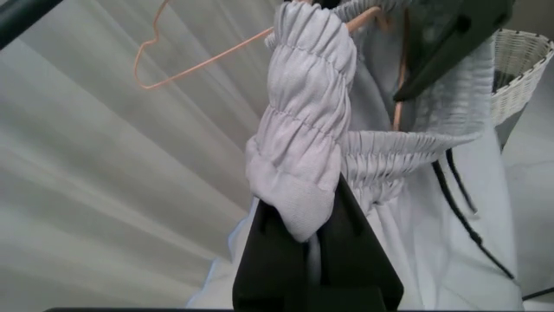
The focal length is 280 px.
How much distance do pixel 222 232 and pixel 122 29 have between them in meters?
0.93

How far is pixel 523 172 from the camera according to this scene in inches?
37.64

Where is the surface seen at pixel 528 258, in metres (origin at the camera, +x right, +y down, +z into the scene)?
(0.747, 0.297, 0.825)

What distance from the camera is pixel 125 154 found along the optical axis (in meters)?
0.96

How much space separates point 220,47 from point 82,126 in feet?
1.88

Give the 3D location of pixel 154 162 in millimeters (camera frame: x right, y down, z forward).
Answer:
(-447, 17, 1045)

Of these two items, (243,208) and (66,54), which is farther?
(243,208)

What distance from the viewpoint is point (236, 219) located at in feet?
4.60

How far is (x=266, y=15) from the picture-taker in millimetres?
1221

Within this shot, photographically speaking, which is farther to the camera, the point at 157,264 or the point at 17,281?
the point at 157,264

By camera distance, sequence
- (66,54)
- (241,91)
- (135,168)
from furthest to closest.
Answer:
(241,91) > (135,168) > (66,54)

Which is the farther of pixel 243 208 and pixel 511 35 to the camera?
pixel 243 208

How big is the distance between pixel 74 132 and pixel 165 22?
0.45 meters

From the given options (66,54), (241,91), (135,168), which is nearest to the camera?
(66,54)

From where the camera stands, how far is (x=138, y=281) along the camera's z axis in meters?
1.10

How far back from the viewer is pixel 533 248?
0.83 m

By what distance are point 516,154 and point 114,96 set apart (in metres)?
1.39

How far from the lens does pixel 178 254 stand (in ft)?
3.97

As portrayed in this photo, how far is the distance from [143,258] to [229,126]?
0.63 meters

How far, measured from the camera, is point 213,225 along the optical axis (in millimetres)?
1309

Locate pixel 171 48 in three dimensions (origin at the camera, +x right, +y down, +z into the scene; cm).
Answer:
(-35.6, -37.9, 96.8)

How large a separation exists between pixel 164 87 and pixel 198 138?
0.25 m

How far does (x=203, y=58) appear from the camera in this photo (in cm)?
105.4
